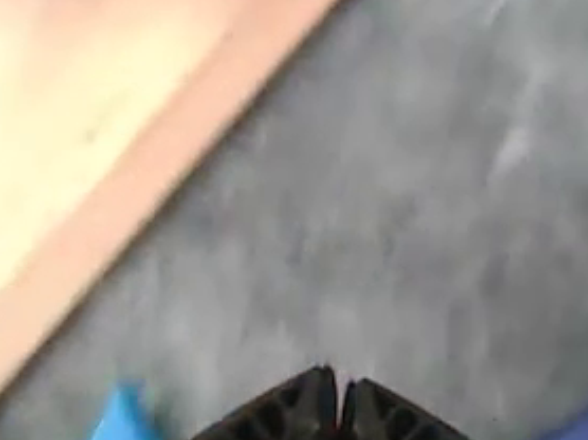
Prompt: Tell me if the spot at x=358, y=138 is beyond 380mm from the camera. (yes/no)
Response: No.

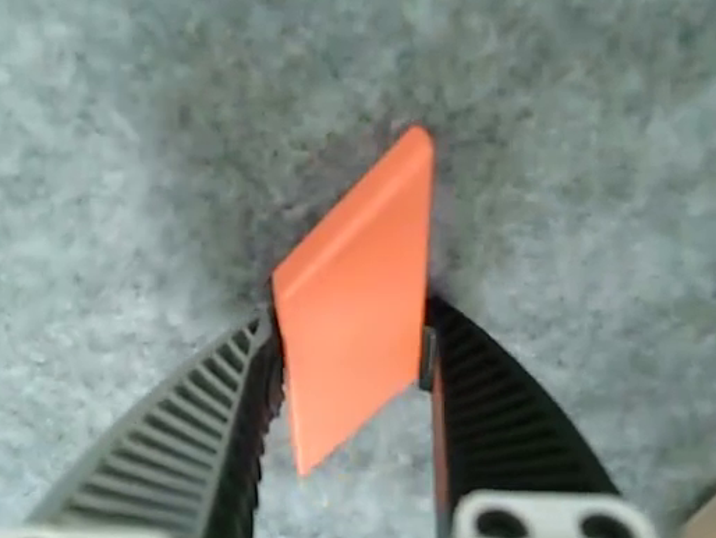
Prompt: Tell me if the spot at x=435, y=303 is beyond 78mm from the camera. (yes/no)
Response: Yes.

